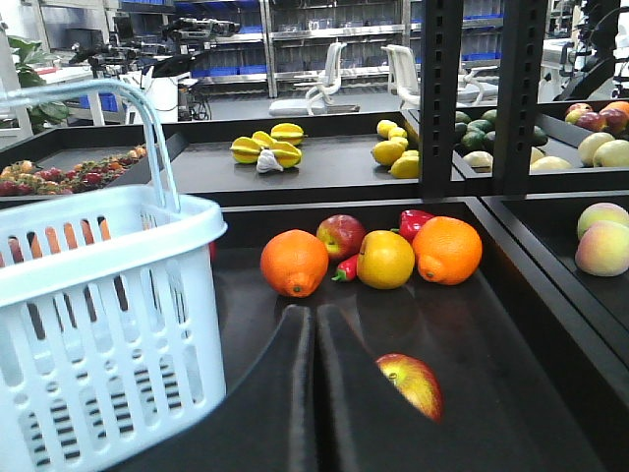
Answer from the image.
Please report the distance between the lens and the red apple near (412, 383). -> 398 millimeters.
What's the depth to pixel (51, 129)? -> 1552 millimeters.
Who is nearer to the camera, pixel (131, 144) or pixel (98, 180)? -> Pixel (98, 180).
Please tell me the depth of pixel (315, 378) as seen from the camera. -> 102 millimeters.
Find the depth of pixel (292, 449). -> 63 millimeters.
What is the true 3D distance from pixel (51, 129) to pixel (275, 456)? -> 1740 millimeters.
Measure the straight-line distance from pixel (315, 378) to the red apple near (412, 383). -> 321 millimeters.
